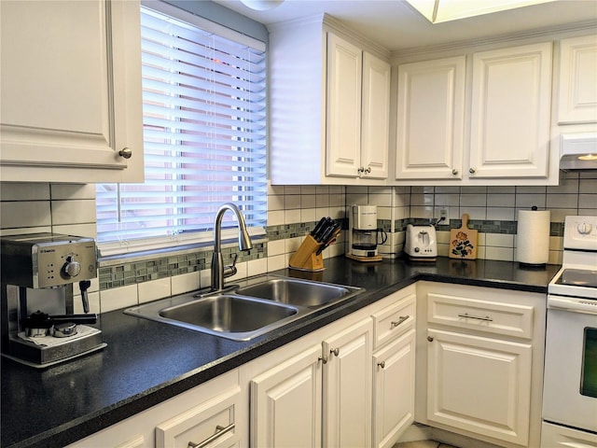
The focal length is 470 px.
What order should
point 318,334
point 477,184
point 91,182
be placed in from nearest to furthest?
point 91,182, point 318,334, point 477,184

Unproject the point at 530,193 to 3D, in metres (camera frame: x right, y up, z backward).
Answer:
(1.33, 0.17, -2.70)

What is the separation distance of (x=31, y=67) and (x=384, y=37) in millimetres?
1879

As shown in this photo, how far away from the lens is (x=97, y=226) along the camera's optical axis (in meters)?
1.65

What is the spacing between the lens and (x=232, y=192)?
2186 millimetres

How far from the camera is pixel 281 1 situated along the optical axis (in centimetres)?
150

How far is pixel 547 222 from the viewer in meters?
2.56

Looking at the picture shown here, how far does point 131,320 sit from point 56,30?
2.95 feet

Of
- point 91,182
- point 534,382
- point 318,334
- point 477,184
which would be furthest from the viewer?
point 477,184

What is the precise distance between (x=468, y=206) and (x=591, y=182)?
2.13 ft

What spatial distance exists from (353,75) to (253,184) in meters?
0.75

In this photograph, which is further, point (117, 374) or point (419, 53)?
point (419, 53)

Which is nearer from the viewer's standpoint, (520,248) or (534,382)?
(534,382)

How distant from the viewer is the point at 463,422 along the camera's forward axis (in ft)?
7.77

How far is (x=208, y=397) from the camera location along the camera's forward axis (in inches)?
47.8

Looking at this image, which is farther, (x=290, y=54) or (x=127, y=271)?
(x=290, y=54)

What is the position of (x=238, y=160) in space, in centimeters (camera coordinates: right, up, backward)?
(-29, 31, -228)

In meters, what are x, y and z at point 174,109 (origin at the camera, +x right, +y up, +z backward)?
(-0.50, 0.46, -1.89)

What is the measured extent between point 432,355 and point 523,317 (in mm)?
486

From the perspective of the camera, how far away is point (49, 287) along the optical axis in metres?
1.22

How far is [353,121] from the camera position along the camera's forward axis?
7.93ft

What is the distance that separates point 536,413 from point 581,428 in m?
0.18

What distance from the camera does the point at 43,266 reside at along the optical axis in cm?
114
